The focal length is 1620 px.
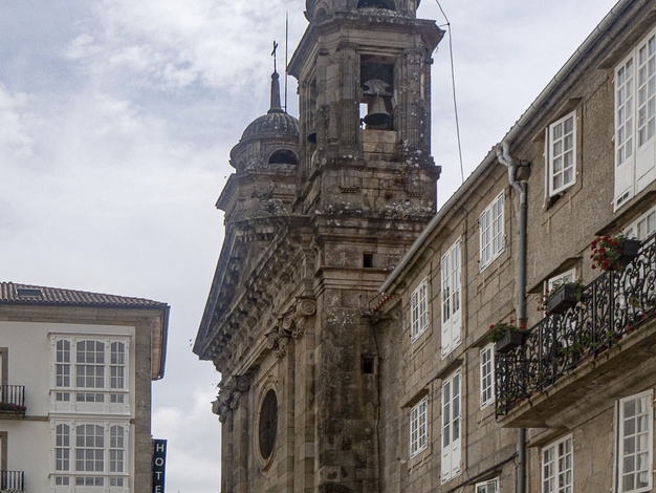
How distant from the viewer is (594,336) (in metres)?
19.5

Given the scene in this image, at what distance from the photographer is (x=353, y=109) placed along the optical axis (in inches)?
1585

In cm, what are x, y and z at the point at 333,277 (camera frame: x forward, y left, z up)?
(3850, -13, -73)

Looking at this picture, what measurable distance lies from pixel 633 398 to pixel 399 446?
49.6 ft

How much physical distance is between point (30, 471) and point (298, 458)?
605 inches

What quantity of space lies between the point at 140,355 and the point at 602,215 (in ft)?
109

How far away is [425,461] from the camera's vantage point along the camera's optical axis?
103ft

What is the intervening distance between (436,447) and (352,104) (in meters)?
12.3

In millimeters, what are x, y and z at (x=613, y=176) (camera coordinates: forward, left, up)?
(21233, -3621, 875)

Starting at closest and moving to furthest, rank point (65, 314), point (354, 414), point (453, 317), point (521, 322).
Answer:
point (521, 322), point (453, 317), point (354, 414), point (65, 314)

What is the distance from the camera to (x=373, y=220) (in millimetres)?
38925

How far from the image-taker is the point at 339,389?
37.5 metres

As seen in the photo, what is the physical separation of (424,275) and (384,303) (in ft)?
14.7

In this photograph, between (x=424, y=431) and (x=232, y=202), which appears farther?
(x=232, y=202)

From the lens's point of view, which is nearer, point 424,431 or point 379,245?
point 424,431

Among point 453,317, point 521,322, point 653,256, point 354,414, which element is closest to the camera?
point 653,256

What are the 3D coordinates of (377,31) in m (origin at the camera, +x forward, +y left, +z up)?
(41.00, -1.21, 5.31)

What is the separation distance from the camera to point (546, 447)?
23482mm

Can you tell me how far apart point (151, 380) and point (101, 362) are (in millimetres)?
2049

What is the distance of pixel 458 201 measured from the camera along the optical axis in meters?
28.3

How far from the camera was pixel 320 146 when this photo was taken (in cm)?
4016

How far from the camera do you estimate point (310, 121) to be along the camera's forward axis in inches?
1660

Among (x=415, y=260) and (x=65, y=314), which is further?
(x=65, y=314)
